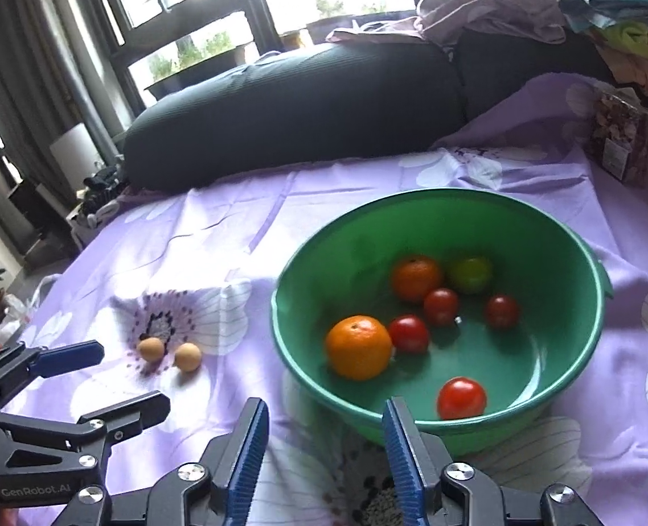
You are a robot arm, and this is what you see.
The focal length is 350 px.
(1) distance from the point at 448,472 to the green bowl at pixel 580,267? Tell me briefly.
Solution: Best guess: 0.172 m.
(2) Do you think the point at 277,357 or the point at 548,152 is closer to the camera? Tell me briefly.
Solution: Going with the point at 277,357.
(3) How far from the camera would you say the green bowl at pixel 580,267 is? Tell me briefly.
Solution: Close to 0.174 m.
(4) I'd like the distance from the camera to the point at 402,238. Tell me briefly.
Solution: 0.292 m from the camera.
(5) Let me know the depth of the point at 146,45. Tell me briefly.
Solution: Somewhere near 1.113 m.
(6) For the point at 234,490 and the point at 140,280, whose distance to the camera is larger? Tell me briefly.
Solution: The point at 140,280 is the farther one.
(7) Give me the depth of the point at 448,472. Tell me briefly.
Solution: It's roughly 0.071 m from the lens.
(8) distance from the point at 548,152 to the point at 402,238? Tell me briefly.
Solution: Somewhere around 0.344 m.
